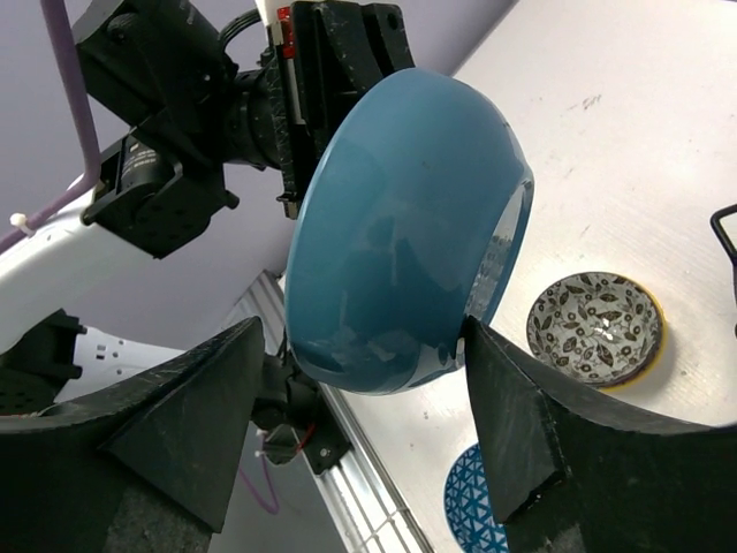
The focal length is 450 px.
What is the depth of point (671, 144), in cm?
51.3
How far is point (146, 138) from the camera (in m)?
0.256
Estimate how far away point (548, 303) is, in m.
0.474
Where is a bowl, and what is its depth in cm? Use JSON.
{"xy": [416, 210], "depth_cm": 11.7}
